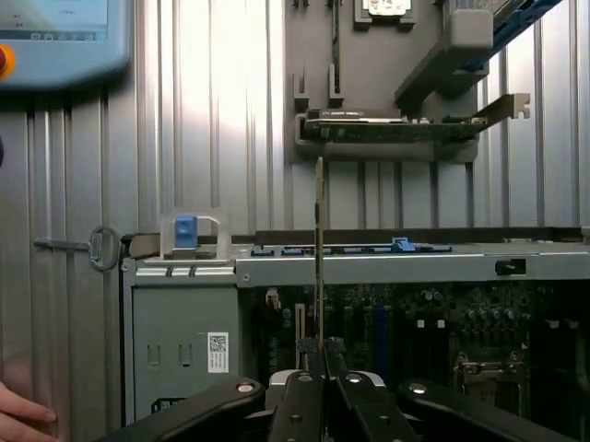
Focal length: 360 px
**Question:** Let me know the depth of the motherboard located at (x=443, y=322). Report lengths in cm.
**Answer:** around 35.7 centimetres

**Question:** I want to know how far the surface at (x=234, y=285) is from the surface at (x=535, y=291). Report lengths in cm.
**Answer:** around 32.7 centimetres

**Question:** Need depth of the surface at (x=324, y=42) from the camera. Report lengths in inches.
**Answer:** around 15.2 inches

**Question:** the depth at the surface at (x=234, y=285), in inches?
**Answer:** around 9.0 inches

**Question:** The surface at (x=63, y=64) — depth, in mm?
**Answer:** around 351 millimetres

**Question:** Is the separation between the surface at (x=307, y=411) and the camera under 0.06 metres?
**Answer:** no

